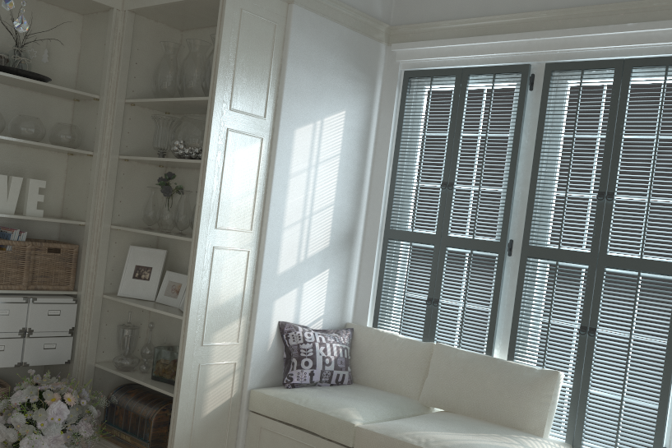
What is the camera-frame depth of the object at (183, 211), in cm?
413.1
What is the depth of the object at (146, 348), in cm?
435.3
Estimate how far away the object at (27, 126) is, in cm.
404.7
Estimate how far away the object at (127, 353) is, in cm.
420.2
